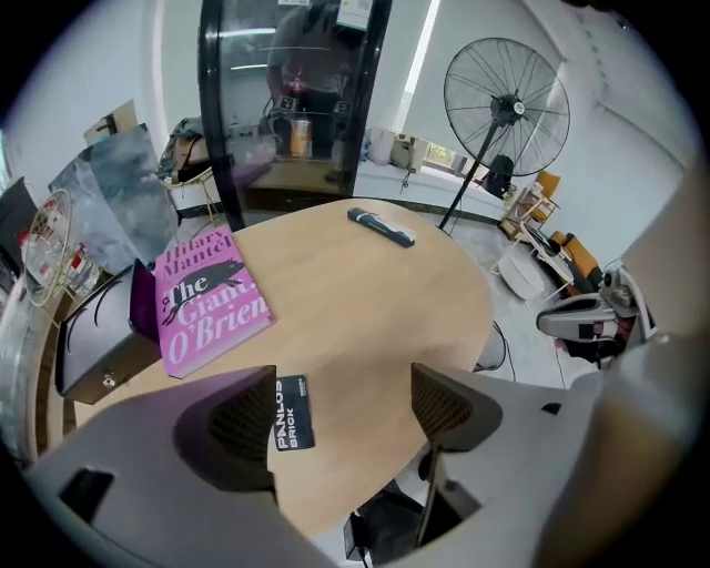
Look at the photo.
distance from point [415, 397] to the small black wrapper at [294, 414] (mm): 156
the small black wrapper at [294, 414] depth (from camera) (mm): 163
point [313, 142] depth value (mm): 353
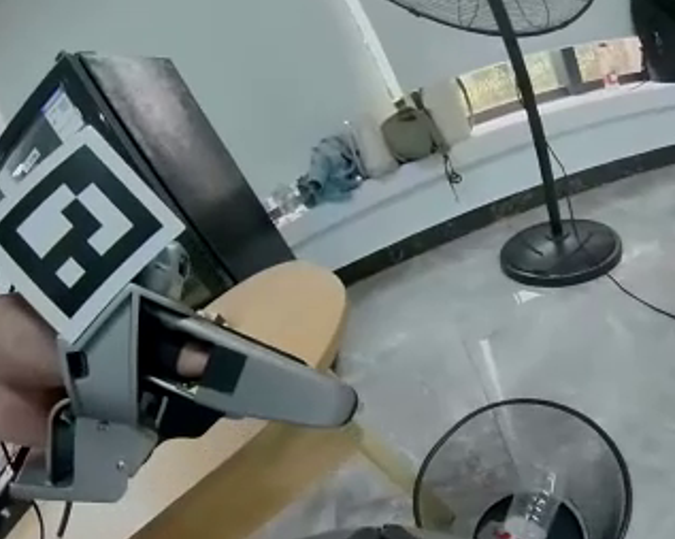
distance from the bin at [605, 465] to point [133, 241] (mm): 443
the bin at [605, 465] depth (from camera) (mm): 235
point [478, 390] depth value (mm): 686
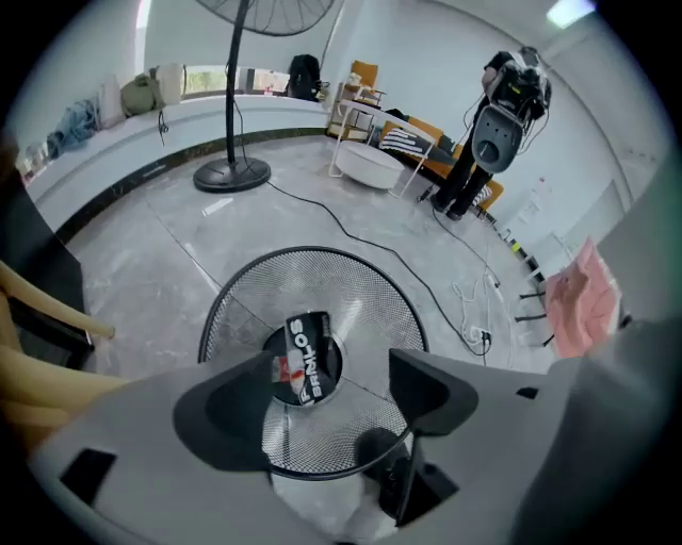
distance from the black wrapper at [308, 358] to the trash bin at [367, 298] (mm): 153
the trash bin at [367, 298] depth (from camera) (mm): 242
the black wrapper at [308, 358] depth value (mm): 271
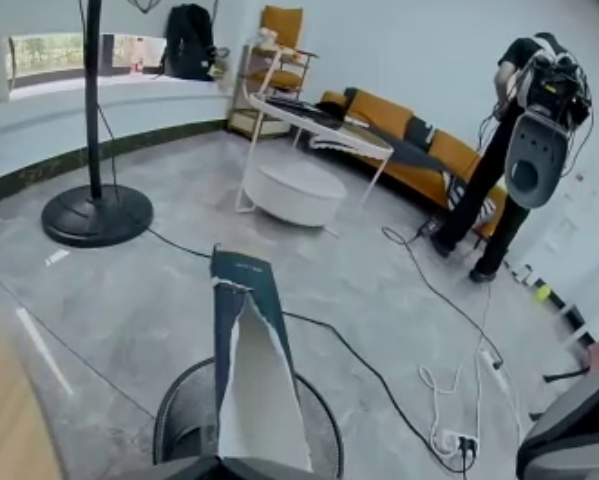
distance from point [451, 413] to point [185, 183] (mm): 1439
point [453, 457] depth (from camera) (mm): 636
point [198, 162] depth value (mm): 1574
